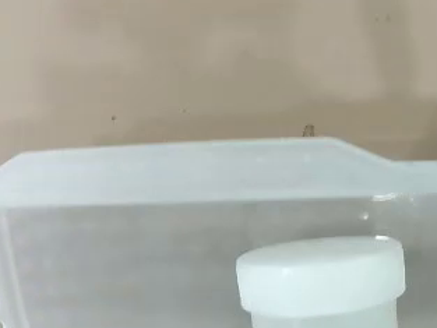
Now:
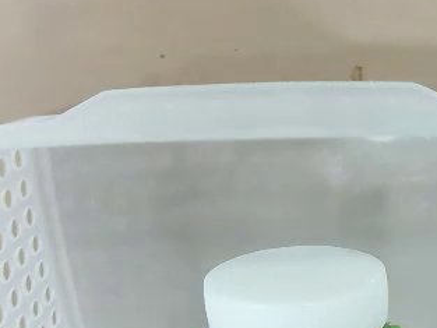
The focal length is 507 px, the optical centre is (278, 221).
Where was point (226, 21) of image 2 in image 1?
[175, 82]
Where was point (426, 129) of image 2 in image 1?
[348, 187]
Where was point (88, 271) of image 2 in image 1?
out of view
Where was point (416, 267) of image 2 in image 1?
out of view
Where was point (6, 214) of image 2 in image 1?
out of view
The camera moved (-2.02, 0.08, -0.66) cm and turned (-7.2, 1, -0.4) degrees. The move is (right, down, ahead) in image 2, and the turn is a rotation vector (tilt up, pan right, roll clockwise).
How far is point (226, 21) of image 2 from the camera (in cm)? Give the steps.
Same point in image 1: (175, 82)
Lens distortion: too large to triangulate
Estimated depth ≈ 16.8 cm
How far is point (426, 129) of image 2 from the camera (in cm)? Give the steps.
Same point in image 1: (348, 187)
Lens distortion: too large to triangulate
Estimated depth ≈ 10.8 cm
